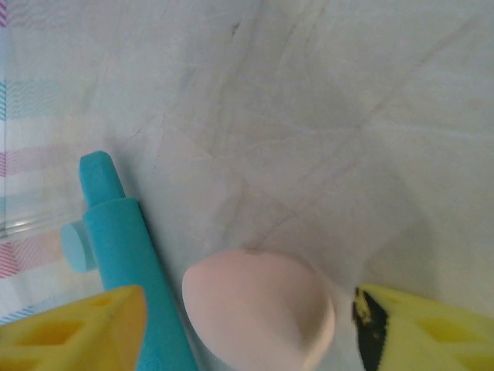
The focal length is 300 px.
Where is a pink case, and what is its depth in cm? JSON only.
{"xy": [258, 309], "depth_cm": 9.3}
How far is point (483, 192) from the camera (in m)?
0.069
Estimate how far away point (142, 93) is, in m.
0.161
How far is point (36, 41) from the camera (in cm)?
26.7
